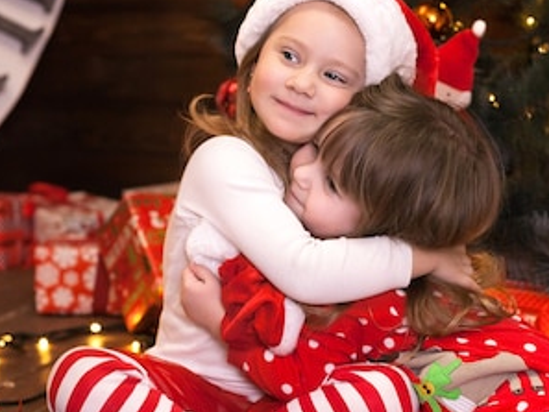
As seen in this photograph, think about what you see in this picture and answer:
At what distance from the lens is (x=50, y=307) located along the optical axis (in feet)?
9.41

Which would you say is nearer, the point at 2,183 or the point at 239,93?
the point at 239,93

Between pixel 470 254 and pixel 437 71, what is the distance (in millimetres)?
281

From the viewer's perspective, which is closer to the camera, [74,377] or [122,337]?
[74,377]

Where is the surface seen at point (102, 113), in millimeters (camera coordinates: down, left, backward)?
(-222, 412, -3589)

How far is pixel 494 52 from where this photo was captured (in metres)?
2.80

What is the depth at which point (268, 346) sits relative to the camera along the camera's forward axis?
179cm

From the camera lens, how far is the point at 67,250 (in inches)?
113

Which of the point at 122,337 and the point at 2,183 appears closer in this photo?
the point at 122,337

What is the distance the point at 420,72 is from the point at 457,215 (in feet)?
0.99

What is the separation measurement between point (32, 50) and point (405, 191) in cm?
170

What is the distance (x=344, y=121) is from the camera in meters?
1.80

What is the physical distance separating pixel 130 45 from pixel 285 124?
5.70 feet

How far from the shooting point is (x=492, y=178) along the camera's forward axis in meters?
1.82

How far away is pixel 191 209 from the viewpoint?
1886 millimetres

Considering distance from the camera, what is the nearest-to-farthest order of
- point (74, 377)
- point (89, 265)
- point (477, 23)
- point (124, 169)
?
point (74, 377)
point (477, 23)
point (89, 265)
point (124, 169)

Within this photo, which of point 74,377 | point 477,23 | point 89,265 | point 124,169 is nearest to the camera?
point 74,377

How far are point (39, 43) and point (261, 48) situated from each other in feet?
4.70

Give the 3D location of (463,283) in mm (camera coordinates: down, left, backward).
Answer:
(99, -239, -1881)

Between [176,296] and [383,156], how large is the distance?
0.35m

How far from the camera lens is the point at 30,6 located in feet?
10.8

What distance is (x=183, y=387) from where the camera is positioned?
6.08ft

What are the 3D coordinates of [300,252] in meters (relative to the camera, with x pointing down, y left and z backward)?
(0.05, -0.03, -1.76)
